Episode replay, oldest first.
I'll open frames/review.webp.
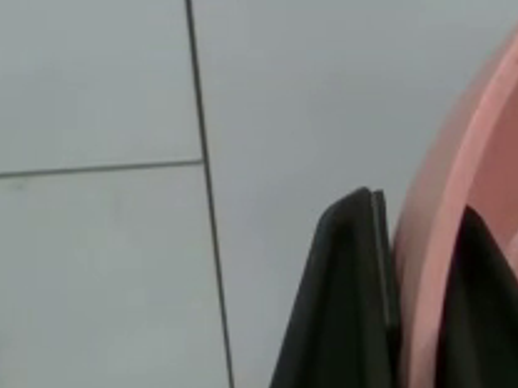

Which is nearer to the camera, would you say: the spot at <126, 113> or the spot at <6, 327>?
spot at <126, 113>
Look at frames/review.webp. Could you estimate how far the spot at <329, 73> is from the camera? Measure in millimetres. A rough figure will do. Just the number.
376
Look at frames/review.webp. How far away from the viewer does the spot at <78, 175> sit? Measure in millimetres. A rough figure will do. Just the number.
401
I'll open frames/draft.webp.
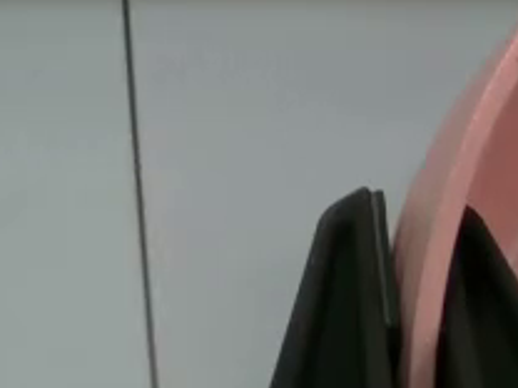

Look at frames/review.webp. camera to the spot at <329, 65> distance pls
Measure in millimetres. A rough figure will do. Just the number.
374
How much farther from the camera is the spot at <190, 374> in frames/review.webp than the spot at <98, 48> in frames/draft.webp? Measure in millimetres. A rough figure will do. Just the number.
111
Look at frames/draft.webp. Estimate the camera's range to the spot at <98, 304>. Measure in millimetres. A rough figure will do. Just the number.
412
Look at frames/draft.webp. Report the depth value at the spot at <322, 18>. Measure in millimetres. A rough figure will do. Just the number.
372
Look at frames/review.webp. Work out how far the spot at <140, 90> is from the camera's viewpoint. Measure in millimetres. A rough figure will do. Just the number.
378
